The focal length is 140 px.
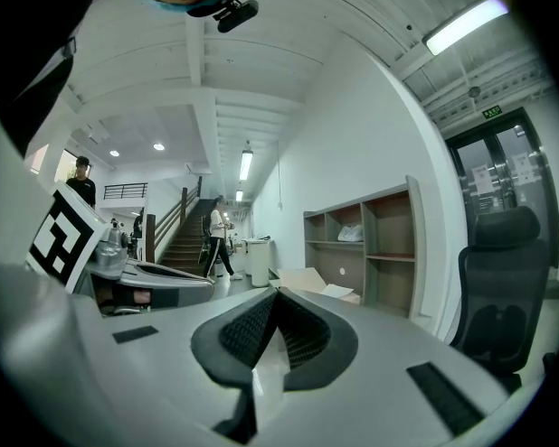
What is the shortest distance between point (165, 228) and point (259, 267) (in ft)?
9.789

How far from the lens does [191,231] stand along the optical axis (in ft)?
12.471

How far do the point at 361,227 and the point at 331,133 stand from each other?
0.845 metres

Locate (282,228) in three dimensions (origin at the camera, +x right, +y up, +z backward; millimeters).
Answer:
(50, -87, -2155)

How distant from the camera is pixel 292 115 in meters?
1.699

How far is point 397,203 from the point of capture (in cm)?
55.9

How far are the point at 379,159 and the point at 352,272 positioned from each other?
0.732 m

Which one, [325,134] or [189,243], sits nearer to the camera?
[325,134]

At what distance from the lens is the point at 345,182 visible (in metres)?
0.911

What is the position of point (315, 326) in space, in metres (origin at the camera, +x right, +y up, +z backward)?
(0.019, -0.055, -0.062)

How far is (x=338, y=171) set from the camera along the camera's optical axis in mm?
972

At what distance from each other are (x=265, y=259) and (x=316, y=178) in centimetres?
153.2

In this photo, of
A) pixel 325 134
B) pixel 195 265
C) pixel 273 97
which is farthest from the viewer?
pixel 195 265

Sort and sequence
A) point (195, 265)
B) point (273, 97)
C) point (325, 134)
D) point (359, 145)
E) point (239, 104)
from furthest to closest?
point (195, 265) → point (239, 104) → point (273, 97) → point (325, 134) → point (359, 145)

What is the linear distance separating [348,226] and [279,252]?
161.1 cm

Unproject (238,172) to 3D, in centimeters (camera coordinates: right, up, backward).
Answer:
(-114.2, 141.1, -356.8)

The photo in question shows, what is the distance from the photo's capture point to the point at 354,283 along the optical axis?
2.682ft

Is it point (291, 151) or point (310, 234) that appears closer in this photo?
point (310, 234)

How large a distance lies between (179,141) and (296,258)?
366.7 cm

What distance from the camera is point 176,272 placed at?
141 millimetres

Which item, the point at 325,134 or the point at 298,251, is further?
the point at 298,251

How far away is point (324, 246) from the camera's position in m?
1.145

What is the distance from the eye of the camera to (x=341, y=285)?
928mm
